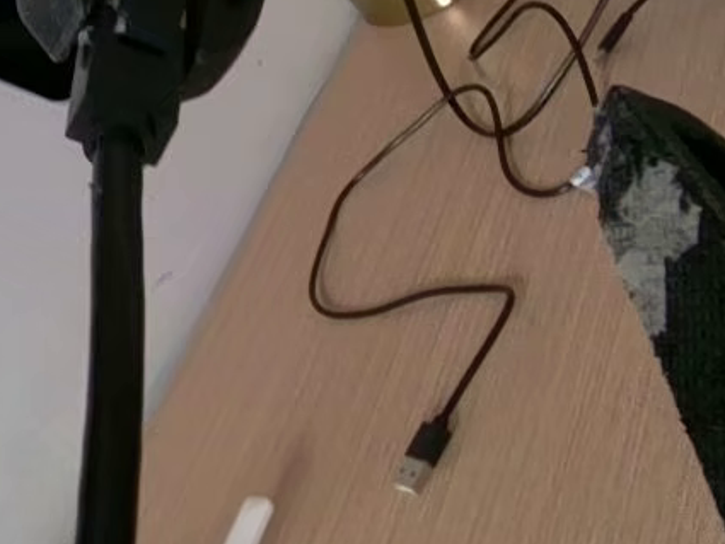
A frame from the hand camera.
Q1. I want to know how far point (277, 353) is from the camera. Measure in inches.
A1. 22.7 inches

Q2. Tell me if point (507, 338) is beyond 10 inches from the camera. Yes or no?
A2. Yes

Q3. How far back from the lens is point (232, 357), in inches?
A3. 23.4 inches

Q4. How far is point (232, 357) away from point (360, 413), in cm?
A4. 10.3 centimeters

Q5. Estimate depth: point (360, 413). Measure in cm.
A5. 51.7 centimeters

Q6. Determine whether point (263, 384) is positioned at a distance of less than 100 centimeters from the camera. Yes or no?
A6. Yes

